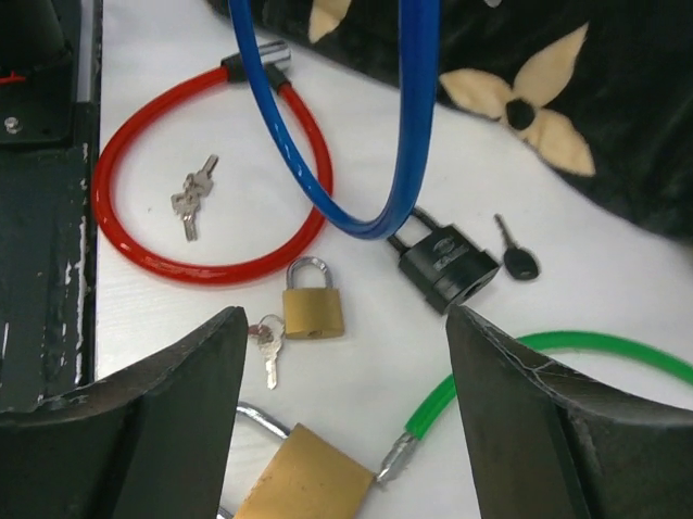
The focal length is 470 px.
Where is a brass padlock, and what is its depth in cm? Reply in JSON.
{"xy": [312, 488], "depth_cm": 23.7}
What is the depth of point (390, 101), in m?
0.440
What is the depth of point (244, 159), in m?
0.370
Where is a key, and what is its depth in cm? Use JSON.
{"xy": [269, 339], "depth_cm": 29.1}
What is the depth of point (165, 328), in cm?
28.6
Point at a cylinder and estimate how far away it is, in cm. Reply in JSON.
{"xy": [11, 27], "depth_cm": 33.1}
